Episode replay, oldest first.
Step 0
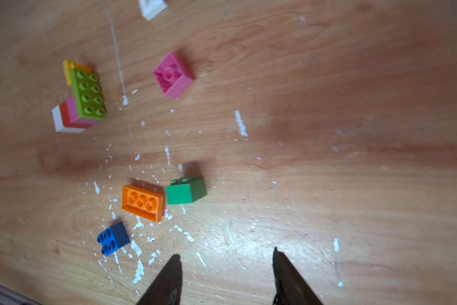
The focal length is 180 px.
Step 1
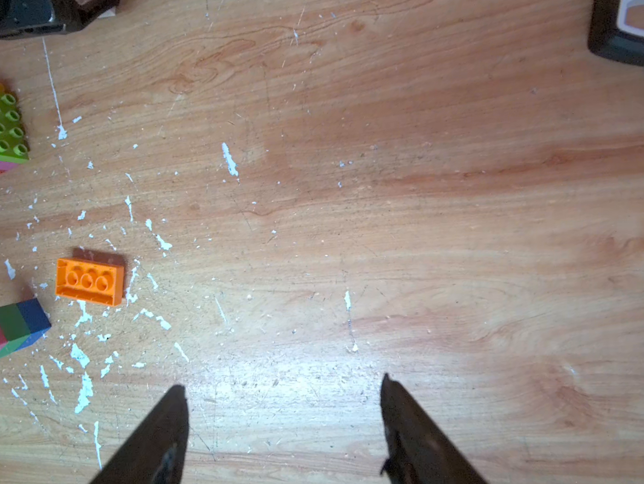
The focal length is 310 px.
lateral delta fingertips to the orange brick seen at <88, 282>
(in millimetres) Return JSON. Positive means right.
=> {"right_mm": -180}
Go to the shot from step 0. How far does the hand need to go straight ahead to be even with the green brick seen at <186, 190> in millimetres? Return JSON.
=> {"estimate_mm": 91}
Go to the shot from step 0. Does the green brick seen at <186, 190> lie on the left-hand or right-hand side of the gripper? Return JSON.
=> {"estimate": "left"}
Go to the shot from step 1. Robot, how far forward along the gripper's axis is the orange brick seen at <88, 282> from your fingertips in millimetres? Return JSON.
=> {"estimate_mm": 165}
